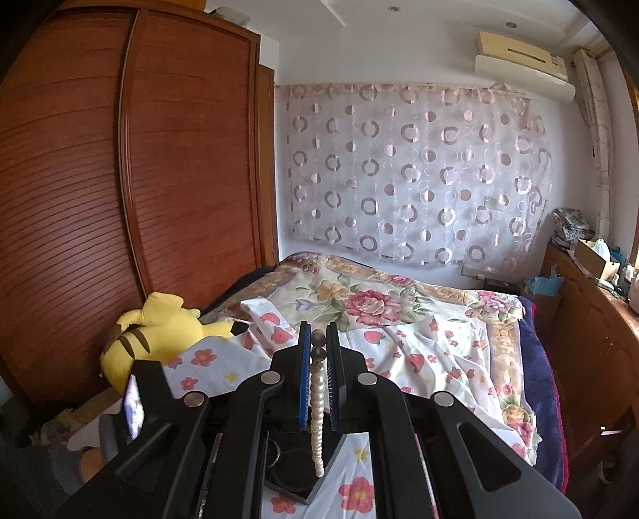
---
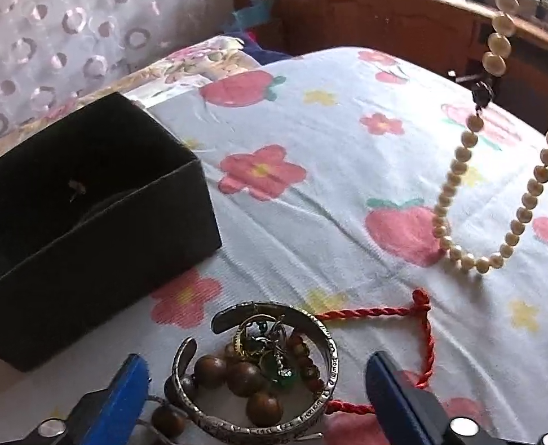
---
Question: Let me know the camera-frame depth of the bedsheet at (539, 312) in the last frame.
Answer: 13.6 cm

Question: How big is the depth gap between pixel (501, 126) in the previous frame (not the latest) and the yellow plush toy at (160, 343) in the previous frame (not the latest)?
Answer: 59.7 cm

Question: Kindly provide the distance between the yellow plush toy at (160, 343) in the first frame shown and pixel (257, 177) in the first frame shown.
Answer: 96.4 cm

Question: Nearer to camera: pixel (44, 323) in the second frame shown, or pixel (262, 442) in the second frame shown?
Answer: pixel (262, 442) in the second frame shown

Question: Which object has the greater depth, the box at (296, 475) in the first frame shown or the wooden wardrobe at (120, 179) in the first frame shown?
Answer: the wooden wardrobe

